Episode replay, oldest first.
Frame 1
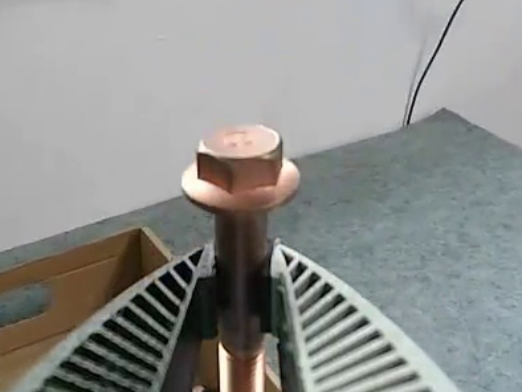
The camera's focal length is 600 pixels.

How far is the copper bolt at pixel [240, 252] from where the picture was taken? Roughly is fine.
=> Approximately 12 cm.
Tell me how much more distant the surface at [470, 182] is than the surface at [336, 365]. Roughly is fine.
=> Approximately 56 cm.
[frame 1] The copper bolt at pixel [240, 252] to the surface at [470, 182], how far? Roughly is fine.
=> Approximately 59 cm.
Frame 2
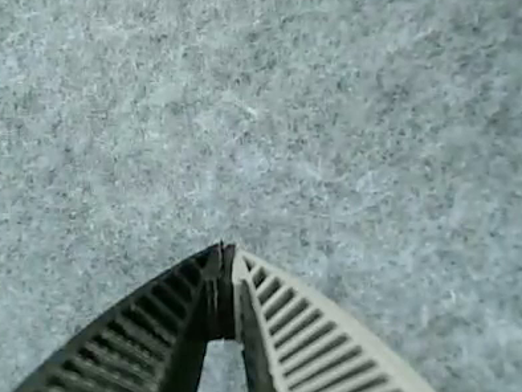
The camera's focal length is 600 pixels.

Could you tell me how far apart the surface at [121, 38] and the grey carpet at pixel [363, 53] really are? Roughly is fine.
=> Approximately 6 cm.
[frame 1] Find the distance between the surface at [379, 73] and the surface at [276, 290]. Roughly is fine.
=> Approximately 60 cm.
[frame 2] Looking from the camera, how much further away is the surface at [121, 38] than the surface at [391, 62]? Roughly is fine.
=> Approximately 2 cm.
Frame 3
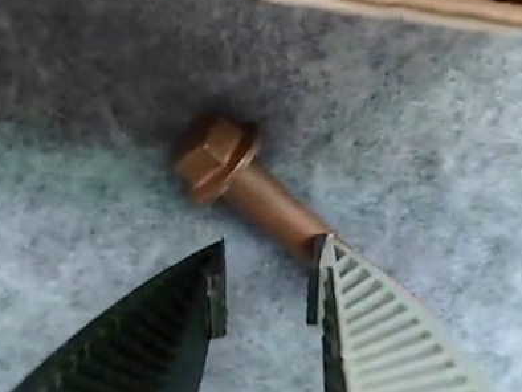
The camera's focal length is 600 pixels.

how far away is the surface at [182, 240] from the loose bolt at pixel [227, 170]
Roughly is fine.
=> Approximately 2 cm.
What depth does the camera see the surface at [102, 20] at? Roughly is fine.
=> Approximately 11 cm.
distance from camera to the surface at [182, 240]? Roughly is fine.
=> Approximately 13 cm.
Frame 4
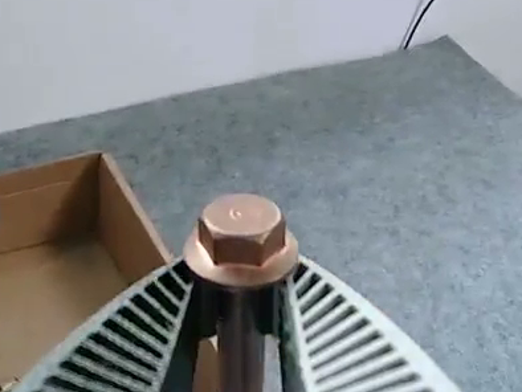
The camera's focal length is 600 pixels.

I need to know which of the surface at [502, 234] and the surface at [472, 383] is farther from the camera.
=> The surface at [502, 234].
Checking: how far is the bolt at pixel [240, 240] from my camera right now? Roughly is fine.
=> Approximately 11 cm.
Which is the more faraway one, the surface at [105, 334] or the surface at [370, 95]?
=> The surface at [370, 95].
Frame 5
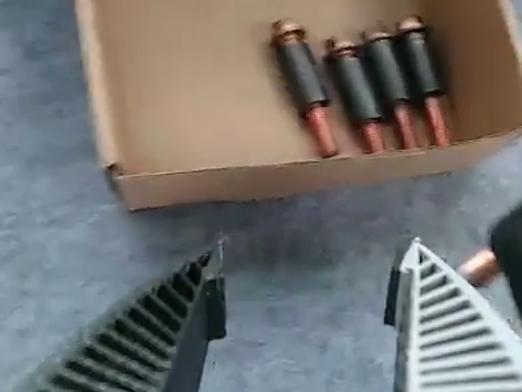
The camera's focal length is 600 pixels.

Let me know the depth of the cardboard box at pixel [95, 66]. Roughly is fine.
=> Approximately 23 cm.
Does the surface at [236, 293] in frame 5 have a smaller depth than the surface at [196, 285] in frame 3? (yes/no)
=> No.
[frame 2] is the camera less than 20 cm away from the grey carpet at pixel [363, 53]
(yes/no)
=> Yes.
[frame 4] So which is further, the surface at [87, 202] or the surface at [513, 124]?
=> The surface at [513, 124].
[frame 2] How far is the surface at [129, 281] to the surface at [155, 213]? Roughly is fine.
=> Approximately 2 cm.
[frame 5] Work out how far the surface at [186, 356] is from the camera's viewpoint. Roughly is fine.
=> Approximately 10 cm.
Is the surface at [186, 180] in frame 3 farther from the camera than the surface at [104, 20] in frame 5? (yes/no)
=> No.
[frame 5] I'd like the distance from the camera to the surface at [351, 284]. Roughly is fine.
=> Approximately 29 cm.
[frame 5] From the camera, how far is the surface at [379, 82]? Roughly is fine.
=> Approximately 30 cm.
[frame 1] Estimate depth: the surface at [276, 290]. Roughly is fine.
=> Approximately 12 cm.
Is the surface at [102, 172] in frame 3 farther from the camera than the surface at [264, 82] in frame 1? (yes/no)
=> No.
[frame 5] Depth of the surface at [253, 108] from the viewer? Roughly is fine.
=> Approximately 30 cm.
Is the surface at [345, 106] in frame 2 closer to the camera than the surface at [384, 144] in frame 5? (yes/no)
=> Yes.
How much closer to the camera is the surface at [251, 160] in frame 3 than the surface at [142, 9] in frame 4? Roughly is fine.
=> 36 cm.
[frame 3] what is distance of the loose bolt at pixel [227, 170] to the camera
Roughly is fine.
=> Approximately 11 cm.
